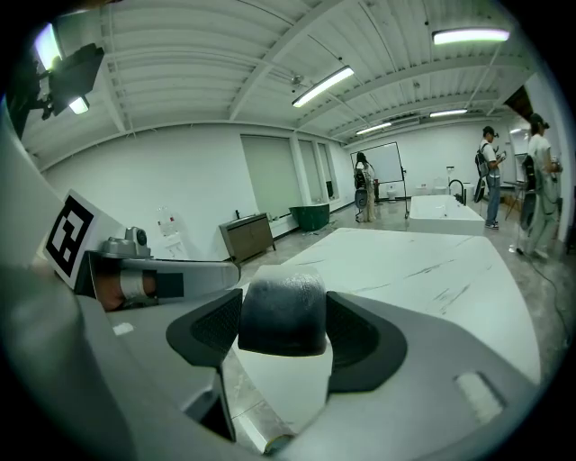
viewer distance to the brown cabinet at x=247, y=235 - 6.59m
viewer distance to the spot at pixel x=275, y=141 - 9.37m
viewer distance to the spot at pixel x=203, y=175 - 6.40m
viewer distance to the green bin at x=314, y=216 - 9.02m
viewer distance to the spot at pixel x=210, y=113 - 5.58m
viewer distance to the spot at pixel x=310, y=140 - 11.72m
